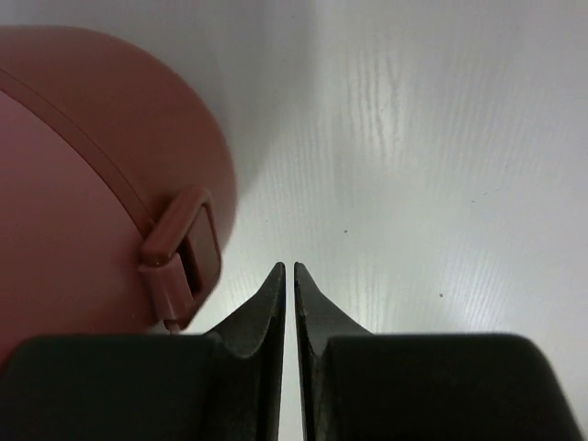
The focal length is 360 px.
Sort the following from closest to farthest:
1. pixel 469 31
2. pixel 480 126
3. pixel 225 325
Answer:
pixel 225 325
pixel 469 31
pixel 480 126

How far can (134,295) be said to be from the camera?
0.098 m

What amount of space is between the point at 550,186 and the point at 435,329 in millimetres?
127

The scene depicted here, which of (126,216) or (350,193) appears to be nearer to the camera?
(126,216)

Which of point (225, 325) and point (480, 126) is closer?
point (225, 325)

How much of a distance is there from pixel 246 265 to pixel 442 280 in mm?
134

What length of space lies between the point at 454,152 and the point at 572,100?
0.060 metres

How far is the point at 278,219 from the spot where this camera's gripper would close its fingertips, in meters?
0.078

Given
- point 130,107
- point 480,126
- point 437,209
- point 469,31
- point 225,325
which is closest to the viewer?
point 225,325

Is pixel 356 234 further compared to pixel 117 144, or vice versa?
pixel 356 234

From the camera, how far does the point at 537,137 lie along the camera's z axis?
189mm

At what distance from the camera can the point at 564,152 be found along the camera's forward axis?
193 millimetres

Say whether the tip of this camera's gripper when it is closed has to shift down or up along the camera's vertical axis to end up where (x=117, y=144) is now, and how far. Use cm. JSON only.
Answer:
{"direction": "up", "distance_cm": 4.3}

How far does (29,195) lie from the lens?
8.2 cm

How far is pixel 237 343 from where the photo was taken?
0.238 feet

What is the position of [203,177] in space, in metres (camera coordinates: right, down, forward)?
(-0.037, -0.018, 0.148)

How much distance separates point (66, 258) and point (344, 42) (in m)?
0.149

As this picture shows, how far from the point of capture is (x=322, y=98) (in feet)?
0.604

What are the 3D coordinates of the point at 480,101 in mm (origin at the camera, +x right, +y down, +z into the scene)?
(96, -61, 181)

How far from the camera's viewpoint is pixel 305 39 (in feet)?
0.558

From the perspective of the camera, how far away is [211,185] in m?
0.157

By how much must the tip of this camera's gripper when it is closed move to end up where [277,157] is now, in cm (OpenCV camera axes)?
(-0.7, -5.7, 5.4)

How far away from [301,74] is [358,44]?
3.0 cm

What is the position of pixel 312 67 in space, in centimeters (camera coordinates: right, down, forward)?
(1.0, -7.6, 17.7)

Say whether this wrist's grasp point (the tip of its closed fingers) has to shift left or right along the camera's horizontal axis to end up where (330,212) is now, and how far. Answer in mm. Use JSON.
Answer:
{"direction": "right", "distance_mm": 25}

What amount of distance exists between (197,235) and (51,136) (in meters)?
0.046

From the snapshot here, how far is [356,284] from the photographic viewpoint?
0.250 meters
